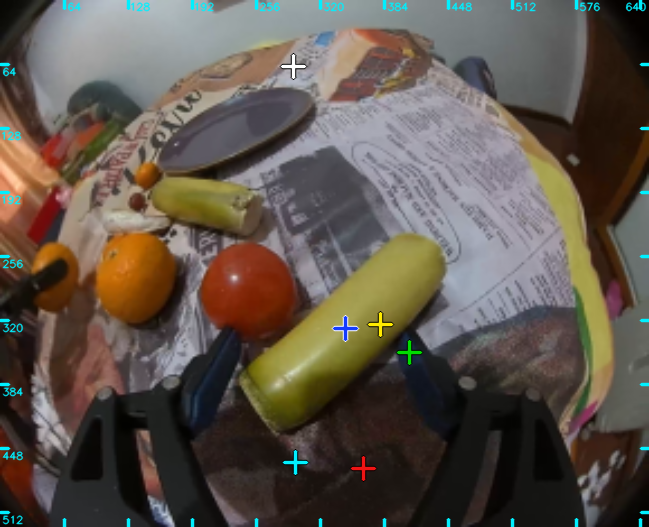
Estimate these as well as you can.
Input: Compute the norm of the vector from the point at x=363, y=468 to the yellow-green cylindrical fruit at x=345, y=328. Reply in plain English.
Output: The distance of the point at x=363, y=468 from the yellow-green cylindrical fruit at x=345, y=328 is about 6.6 centimeters.
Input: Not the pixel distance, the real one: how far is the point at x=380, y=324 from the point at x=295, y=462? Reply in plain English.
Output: The real-world distance between the point at x=380, y=324 and the point at x=295, y=462 is approximately 7.3 centimeters.
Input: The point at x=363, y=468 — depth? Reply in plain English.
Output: The scene depth at the point at x=363, y=468 is 8.3 centimeters.
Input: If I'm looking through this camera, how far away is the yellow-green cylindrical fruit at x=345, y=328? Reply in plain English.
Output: From the lens, the yellow-green cylindrical fruit at x=345, y=328 is about 9.6 centimeters away.
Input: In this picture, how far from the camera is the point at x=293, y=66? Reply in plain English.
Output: The distance from the camera to the point at x=293, y=66 is 35.2 centimeters.
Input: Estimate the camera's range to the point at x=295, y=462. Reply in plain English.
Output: Looking through the camera, the point at x=295, y=462 is about 8.6 centimeters away.
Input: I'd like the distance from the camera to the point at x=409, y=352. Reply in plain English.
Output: The point at x=409, y=352 appears at a camera distance of 9.4 centimeters.
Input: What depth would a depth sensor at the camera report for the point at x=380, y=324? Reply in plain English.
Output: The depth of the point at x=380, y=324 is 9.8 centimeters.
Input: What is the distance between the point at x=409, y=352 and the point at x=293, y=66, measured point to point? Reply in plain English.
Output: In the real scene, the point at x=409, y=352 and the point at x=293, y=66 are separated by 48.9 centimeters, point to point.
